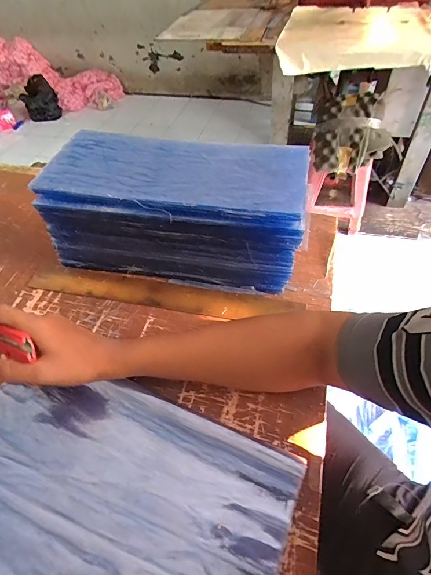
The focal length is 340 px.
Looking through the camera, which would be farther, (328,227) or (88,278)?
(328,227)

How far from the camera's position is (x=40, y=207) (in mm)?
486

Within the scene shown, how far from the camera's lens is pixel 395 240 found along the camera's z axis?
1.942m

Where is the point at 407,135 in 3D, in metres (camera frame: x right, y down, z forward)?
(0.987, -0.781, 1.746)

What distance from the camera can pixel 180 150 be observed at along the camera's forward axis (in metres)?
0.522

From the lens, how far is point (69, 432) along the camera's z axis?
393mm

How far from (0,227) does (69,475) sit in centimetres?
51.0

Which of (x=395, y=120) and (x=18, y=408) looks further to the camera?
(x=395, y=120)

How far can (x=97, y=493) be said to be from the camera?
35.5 centimetres

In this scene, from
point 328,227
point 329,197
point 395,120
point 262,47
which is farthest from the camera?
point 329,197

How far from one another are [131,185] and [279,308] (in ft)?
0.901

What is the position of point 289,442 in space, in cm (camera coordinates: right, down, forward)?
(8.6, 18.1, 39.7)

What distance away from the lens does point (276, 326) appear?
1.325 feet

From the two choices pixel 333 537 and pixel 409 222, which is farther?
pixel 409 222

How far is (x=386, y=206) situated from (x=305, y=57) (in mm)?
1046

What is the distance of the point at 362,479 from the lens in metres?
0.530

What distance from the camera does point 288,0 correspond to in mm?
2044

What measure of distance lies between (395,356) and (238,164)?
0.322m

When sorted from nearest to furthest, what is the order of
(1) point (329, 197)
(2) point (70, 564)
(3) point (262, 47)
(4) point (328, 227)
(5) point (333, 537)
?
(2) point (70, 564) < (5) point (333, 537) < (4) point (328, 227) < (3) point (262, 47) < (1) point (329, 197)

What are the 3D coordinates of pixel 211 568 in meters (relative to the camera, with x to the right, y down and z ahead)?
(-0.004, 0.261, 0.316)

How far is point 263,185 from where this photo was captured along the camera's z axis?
445mm

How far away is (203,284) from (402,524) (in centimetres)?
43.4

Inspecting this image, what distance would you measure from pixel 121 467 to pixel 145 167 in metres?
0.391
